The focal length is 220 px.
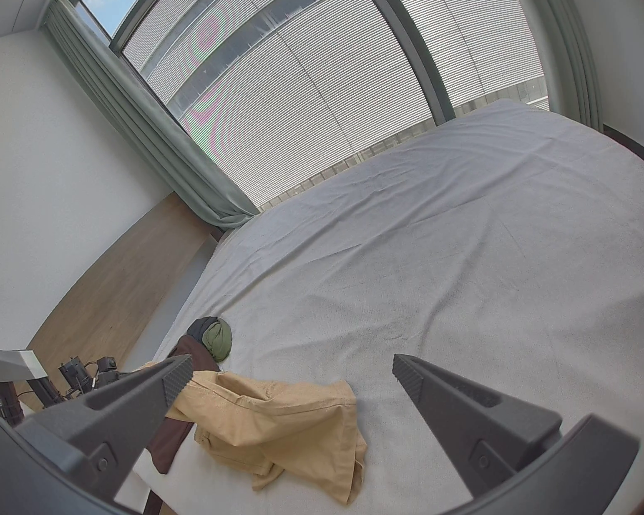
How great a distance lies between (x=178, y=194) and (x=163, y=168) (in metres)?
0.20

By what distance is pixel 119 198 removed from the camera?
35.03 inches

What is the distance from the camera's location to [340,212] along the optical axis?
2.650ft

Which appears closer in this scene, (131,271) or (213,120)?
(131,271)

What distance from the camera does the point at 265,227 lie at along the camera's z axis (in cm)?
113.1

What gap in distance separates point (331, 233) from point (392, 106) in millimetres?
860

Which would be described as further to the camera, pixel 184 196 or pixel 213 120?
pixel 184 196

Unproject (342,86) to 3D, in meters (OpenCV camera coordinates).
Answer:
(0.132, -0.891, 0.954)

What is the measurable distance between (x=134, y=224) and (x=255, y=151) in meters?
0.84

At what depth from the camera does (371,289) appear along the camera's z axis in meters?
0.49

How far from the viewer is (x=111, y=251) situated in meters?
0.77

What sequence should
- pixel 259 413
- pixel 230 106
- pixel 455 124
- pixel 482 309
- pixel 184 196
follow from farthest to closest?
pixel 184 196 > pixel 230 106 > pixel 455 124 > pixel 482 309 > pixel 259 413

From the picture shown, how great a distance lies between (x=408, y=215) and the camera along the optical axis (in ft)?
1.95

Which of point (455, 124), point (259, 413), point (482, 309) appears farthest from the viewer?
point (455, 124)

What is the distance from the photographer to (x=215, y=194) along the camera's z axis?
1.25m

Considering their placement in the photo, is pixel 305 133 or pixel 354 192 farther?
pixel 305 133

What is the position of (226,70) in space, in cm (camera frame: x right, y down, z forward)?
(-49.4, -103.3, 87.2)

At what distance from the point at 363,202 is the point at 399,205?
159 mm

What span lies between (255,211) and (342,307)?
1.14 metres

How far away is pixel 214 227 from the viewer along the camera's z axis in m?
1.41

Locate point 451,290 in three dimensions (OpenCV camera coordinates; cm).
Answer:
(24.7, 6.3, 38.3)

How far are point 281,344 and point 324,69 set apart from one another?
49.40 inches

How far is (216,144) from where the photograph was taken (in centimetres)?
114.7
